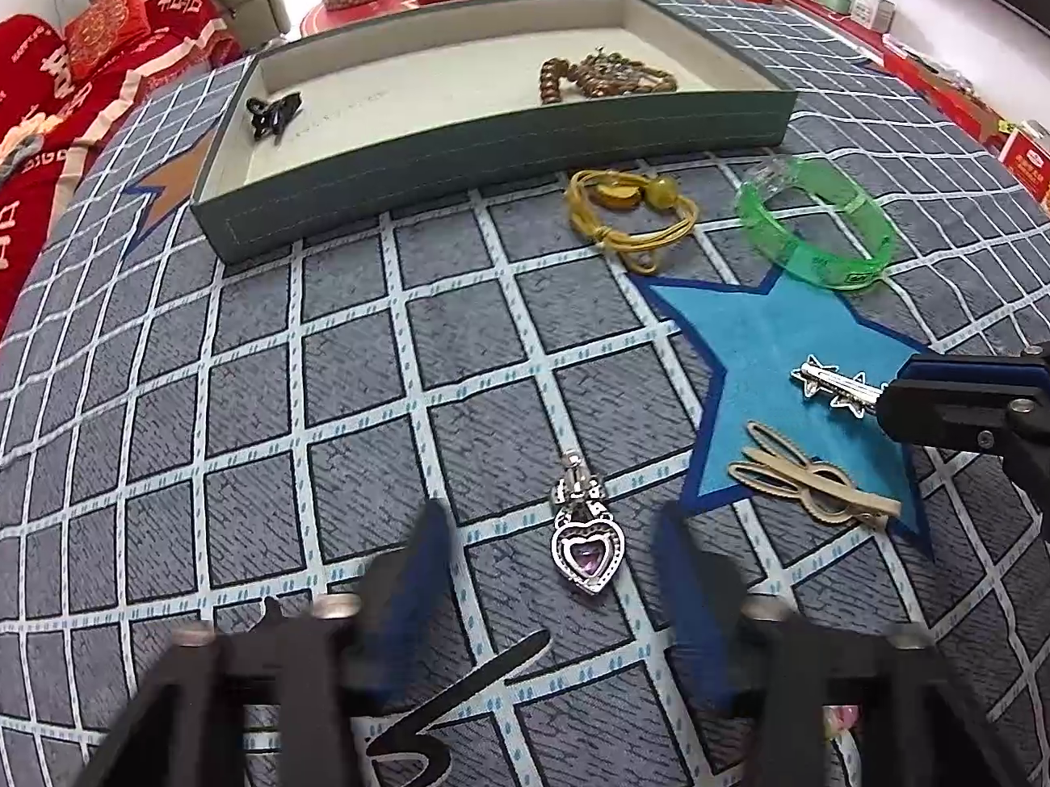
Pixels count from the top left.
Operator: Which side of the silver clip at <834, 386> is the midpoint between the silver clip at <834, 386> and the heart pendant, right or left?
Robot: Left
Operator: Compared with panning right, does panning the camera left carry more or less chance of the silver clip at <834, 386> blocking the middle of the view?
Robot: Less
Operator: If I tell someone to run a cable straight from the camera to one object, which needs less cable, the heart pendant or the black clip at <273, 115>?
Robot: The heart pendant
Operator: If the heart pendant tows the black clip at <273, 115> behind it, which way is the pair heading in the image, left or right?
Robot: Right
Operator: Treating the image as a 2D array with row 0 at the bottom, is the heart pendant in a higher-numbered row than the black clip at <273, 115>?
Robot: No
Operator: If the gripper always grabs whichever remaining object is closest to the camera, would it grab the black clip at <273, 115> earlier than the silver clip at <834, 386>?
Robot: No
